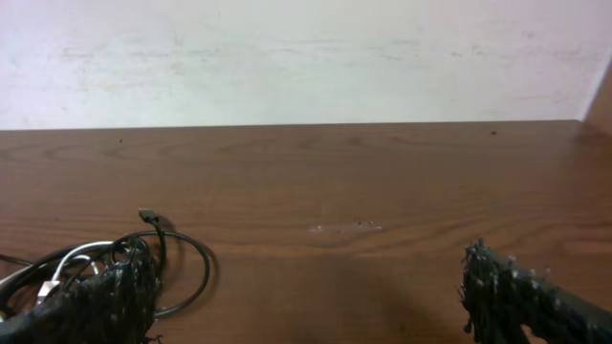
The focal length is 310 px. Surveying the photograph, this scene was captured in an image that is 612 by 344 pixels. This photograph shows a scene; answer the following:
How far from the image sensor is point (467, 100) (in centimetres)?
59.4

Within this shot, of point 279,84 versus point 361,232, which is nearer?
point 361,232

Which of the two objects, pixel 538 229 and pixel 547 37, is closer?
pixel 538 229

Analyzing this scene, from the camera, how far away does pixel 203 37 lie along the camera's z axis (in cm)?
53.4

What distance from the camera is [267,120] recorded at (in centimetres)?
61.2

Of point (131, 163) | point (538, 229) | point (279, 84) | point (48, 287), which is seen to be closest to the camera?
point (48, 287)

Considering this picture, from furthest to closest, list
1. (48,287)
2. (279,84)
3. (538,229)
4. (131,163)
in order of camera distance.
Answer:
(279,84), (131,163), (538,229), (48,287)

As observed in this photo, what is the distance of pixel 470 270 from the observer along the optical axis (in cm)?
8.8

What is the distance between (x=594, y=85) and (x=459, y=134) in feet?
0.934

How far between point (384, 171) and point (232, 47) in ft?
1.108

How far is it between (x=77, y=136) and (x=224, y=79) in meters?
0.323

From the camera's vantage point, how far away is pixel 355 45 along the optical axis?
543 millimetres

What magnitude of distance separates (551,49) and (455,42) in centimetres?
17.5

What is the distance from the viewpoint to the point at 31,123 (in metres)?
0.613

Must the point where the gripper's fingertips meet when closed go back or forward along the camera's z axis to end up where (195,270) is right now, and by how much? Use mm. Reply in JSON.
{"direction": "forward", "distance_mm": 219}

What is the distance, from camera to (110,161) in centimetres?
52.0

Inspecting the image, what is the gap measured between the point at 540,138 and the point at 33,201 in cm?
80.0

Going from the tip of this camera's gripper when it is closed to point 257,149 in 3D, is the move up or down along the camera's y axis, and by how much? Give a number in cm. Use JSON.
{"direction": "up", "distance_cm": 7.1}

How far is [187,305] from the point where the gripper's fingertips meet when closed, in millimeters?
229

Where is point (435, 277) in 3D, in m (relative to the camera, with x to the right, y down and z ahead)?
(0.125, 0.101, 0.292)

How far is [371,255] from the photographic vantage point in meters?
0.319

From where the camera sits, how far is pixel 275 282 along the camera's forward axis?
11.70 inches

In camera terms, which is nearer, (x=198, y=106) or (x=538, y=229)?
(x=538, y=229)

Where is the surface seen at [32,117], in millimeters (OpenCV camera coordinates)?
(-535, -106, 606)

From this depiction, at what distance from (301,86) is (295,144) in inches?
4.63

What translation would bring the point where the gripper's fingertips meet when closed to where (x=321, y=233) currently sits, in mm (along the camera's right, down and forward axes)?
(21, 36, 256)

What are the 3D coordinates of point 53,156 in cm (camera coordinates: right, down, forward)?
(-44.0, -2.6, 54.0)
